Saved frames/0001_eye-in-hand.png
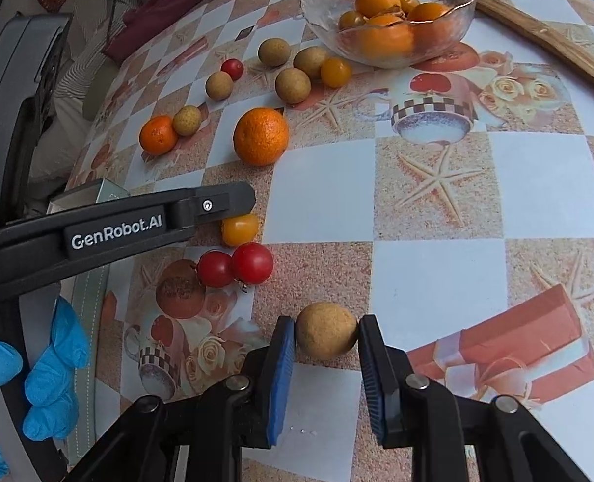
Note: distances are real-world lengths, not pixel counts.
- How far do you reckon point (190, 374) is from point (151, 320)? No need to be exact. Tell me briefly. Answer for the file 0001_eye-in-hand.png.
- They're about 6 cm apart.
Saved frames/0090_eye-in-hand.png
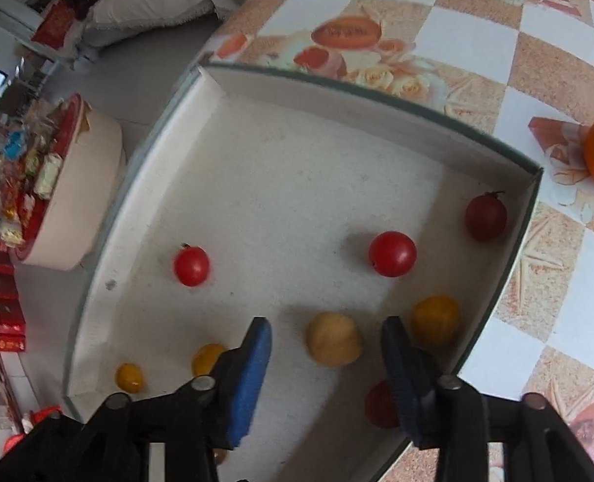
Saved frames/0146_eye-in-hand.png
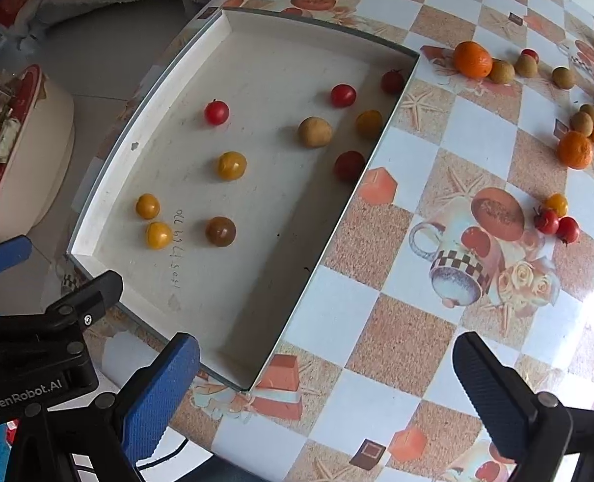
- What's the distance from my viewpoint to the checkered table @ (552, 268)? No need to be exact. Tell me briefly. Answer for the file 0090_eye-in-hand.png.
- 10 cm or so.
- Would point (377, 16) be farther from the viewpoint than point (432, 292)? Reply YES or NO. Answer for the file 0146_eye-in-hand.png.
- YES
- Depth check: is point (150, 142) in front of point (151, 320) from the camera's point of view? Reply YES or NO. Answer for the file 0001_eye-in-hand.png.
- NO
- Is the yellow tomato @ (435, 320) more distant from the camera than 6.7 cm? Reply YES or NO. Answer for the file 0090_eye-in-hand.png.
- YES
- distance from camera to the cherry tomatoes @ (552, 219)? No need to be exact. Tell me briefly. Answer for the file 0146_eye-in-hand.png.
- It's 17 cm away.
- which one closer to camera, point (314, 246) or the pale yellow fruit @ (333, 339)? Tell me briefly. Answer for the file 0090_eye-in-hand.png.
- The pale yellow fruit @ (333, 339), it seems.
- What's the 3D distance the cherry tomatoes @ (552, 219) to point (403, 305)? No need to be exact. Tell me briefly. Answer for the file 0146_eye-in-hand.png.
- They're about 14 cm apart.
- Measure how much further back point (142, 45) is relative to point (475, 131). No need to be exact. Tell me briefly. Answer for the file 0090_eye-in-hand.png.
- Point (142, 45) is farther by 135 cm.
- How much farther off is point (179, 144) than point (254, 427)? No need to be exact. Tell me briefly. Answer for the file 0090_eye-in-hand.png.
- Estimated 5 cm.
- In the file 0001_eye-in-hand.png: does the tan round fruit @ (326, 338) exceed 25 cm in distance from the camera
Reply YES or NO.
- NO
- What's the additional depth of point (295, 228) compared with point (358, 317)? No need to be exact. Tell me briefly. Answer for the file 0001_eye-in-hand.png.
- 3 cm farther.
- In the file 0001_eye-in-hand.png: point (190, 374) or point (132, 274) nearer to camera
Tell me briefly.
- Going with point (190, 374).
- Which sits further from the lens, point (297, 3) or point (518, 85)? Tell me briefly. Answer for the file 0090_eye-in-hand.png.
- Probably point (297, 3).
